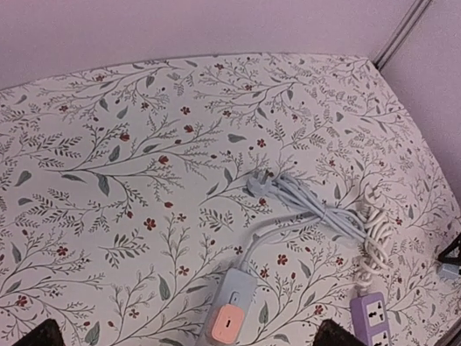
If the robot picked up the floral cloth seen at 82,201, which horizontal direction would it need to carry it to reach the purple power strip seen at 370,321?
right
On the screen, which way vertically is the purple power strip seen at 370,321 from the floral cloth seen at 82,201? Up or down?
down
